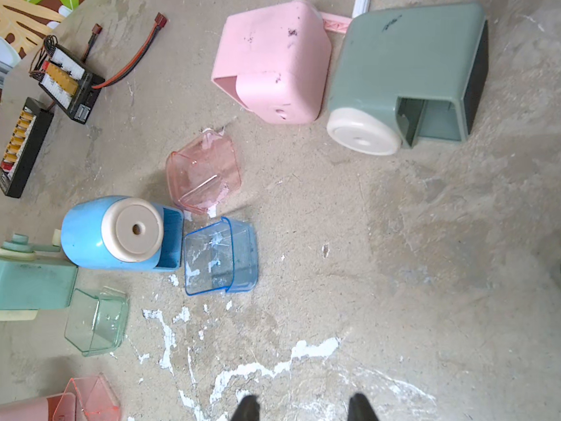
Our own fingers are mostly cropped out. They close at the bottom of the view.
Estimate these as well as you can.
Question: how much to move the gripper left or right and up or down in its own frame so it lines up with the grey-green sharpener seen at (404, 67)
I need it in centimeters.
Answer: right 5.4 cm; up 8.3 cm

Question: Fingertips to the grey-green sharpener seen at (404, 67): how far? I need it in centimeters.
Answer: 16.1 cm

